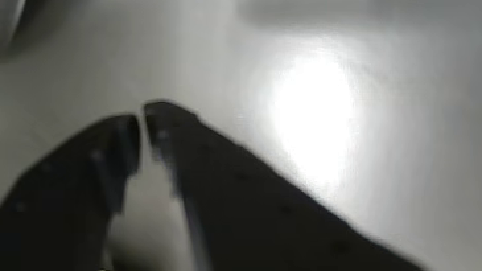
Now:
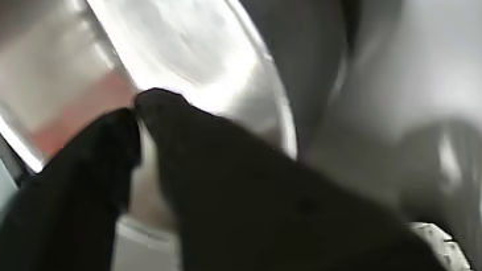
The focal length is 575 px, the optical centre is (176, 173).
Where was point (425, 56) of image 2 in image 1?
[170, 22]
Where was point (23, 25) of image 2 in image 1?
out of view
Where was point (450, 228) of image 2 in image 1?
out of view
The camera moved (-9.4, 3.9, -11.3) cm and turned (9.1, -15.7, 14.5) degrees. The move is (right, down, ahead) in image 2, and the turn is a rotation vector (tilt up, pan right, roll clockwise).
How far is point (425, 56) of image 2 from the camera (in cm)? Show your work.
Match in image 1: (170, 22)
Lens distortion: too large to triangulate
Depth ≈ 26.0 cm
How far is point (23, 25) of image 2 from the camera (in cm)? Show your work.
Match in image 1: out of view, so can't triangulate
Depth ≈ 33.9 cm
